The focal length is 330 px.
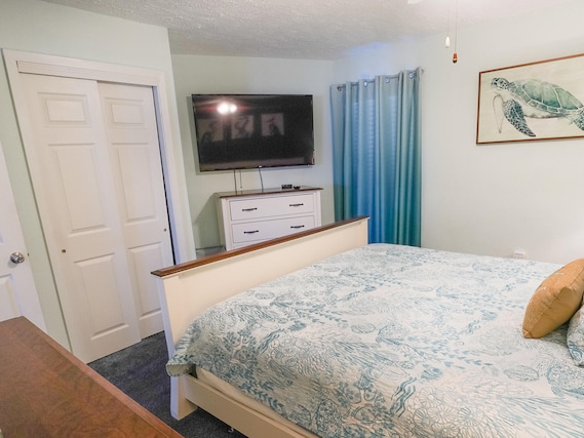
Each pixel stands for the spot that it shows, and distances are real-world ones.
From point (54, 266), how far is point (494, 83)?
12.0 feet

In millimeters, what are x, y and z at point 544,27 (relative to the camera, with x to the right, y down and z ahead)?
(1981, -1505, 2554)

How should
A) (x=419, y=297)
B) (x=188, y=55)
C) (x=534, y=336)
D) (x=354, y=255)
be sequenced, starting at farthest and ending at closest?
(x=188, y=55) → (x=354, y=255) → (x=419, y=297) → (x=534, y=336)

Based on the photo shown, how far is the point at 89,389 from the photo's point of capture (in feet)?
2.73

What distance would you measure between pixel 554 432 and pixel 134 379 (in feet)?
7.32

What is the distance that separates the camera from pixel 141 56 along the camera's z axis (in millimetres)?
2476

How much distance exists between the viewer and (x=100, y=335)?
244 centimetres

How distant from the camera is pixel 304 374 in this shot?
120 cm

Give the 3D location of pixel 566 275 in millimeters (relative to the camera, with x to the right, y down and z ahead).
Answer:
(1109, 229, 1316)

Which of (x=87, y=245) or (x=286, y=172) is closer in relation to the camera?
(x=87, y=245)

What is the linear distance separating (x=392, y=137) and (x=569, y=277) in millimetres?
2430

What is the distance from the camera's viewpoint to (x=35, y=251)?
2.09 m

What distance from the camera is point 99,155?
234 cm

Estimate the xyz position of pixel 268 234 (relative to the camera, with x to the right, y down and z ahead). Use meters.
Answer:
(-0.24, 0.16, 3.43)

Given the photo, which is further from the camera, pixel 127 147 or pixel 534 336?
pixel 127 147

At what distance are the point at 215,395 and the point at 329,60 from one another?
11.8ft

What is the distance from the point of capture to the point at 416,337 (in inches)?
49.9

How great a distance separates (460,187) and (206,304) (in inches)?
104

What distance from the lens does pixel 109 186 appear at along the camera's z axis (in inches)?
94.4

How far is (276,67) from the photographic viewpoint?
3734mm

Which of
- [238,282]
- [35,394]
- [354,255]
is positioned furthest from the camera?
[354,255]

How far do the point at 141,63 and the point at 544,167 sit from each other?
3.32m
